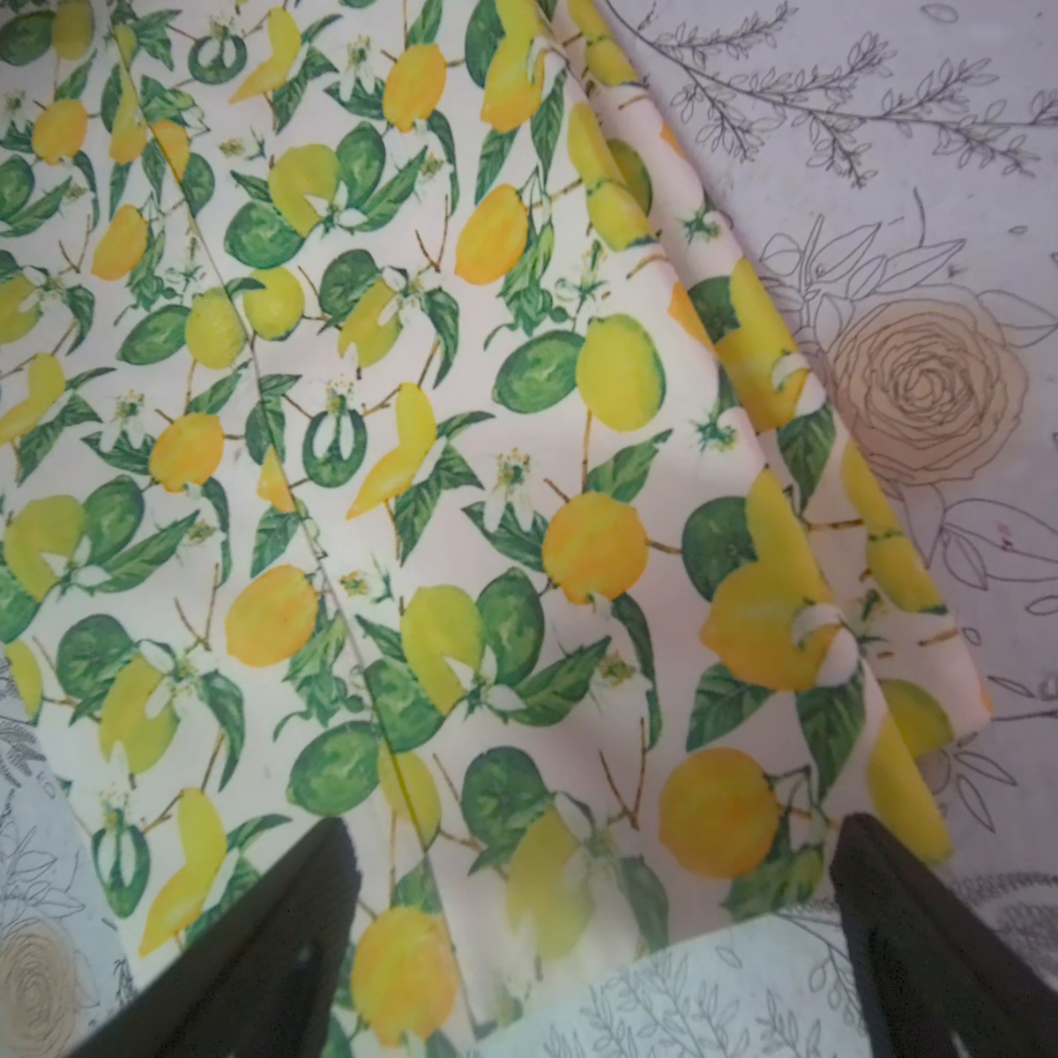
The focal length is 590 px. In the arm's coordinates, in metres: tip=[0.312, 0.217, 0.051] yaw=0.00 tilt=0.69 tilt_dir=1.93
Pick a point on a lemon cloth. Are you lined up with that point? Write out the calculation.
Lemon cloth: pixel (439, 541)
Where the gripper would land if it went straight down: (644, 800)
Offset right in the image ≈ -0.052 m
Offset up in the image ≈ 0.054 m
Image right, in the arm's axes = (cos(yaw), sin(yaw)) = (cos(0.00), sin(0.00)) = (1.000, 0.000)
Image up, in the arm's axes = (-sin(yaw), cos(yaw)) = (0.000, 1.000)
Move = offset right * image right + offset up * image up = -0.052 * (1.000, 0.000) + 0.054 * (0.000, 1.000) = (-0.052, 0.054) m
Goal = tip + move = (0.312, 0.217) + (-0.052, 0.054) = (0.260, 0.271) m
Distance to move = sqrt((-0.052)^2 + 0.054^2) = 0.075 m
Lined up (within 0.02 m)? 0.075 >= 0.02, so no
